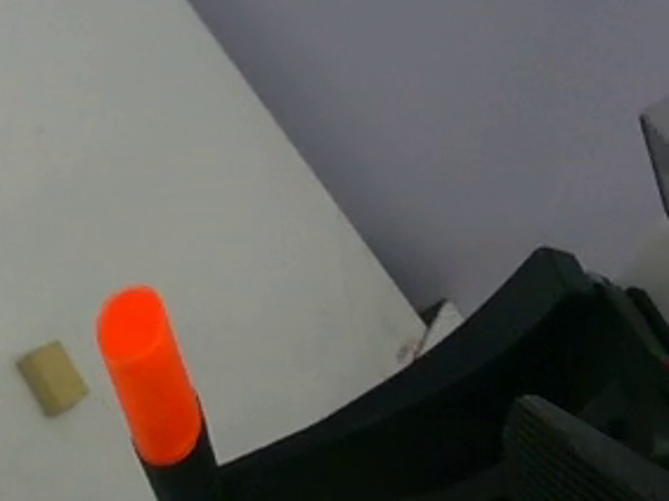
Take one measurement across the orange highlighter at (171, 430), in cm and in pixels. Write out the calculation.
True size ≈ 1.7 cm
Opposite edges: (136, 443), (203, 420)
Size in pixels = sqrt((203 - 136)^2 + (443 - 420)^2) = 71 px
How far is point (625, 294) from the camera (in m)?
0.245
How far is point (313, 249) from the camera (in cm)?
70.8
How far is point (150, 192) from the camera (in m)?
0.593
